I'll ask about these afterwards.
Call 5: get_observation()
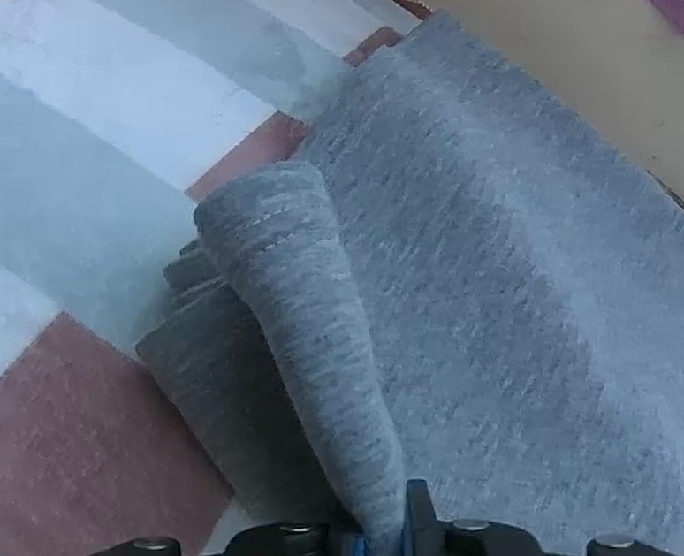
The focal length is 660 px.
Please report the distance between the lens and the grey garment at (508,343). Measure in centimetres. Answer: Relative to the camera, the grey garment at (508,343) sits at a depth of 22.2 cm.
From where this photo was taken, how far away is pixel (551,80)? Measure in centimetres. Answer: The picture puts pixel (551,80) at a depth of 40.4 cm.
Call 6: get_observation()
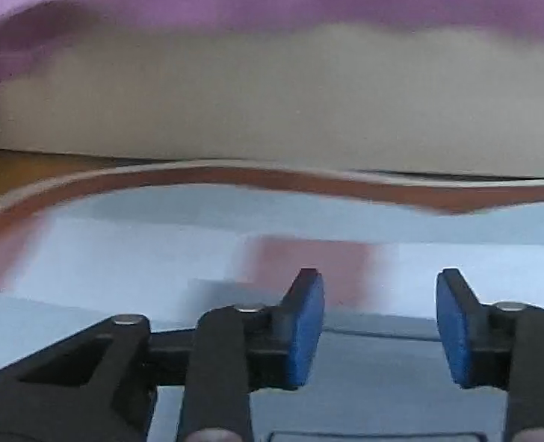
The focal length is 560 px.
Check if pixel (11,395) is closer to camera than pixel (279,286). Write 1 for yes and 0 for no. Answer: 1
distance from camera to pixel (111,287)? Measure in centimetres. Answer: The camera sees pixel (111,287) at a depth of 28.8 cm.
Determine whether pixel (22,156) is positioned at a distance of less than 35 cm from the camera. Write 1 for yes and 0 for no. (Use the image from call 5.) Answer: 1
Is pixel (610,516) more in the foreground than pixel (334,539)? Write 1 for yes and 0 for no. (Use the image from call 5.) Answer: 0
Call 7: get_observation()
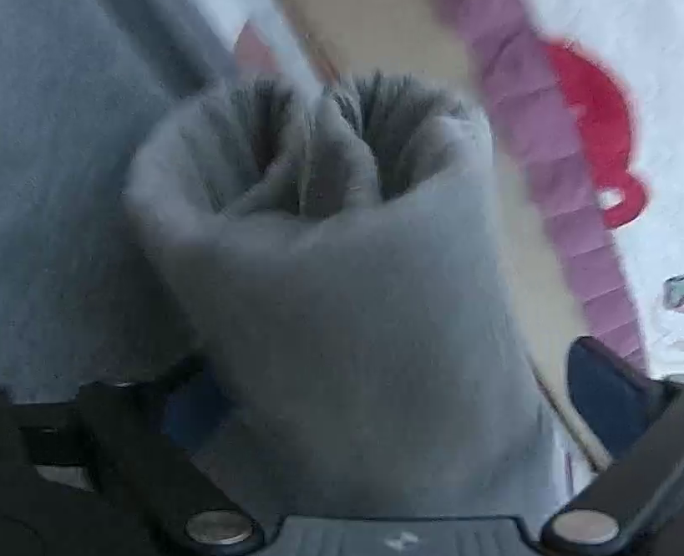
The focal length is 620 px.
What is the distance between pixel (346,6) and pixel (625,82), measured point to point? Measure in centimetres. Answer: The actual distance between pixel (346,6) and pixel (625,82) is close to 19.4 cm.
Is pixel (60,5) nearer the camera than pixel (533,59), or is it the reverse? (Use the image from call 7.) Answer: Out of pixel (60,5) and pixel (533,59), closest to the camera is pixel (60,5).
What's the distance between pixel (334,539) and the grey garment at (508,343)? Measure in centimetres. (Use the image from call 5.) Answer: The segment joining pixel (334,539) and the grey garment at (508,343) has a length of 13.2 cm.
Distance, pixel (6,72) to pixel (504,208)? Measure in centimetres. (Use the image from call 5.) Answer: Pixel (504,208) lies at a distance from pixel (6,72) of about 19.9 cm.
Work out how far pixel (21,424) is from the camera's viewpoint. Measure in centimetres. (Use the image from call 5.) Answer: Pixel (21,424) is at a depth of 15.0 cm.
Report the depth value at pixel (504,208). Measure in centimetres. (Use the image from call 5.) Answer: The depth at pixel (504,208) is 25.4 cm.
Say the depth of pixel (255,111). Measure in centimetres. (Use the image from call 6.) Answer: The z-distance from the camera to pixel (255,111) is 33.8 cm.
